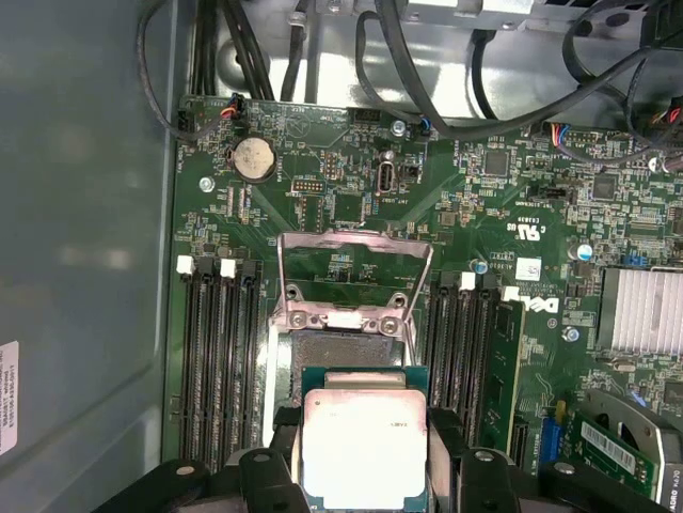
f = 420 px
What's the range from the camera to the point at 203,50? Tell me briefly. Its depth is about 0.225 meters.
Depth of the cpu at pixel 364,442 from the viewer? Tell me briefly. Close to 0.142 meters.
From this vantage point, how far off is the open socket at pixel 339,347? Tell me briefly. That's 0.220 meters.
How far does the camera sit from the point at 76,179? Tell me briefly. The depth is 0.135 meters.
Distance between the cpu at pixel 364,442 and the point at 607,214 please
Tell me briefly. Best guess: 0.177 meters.
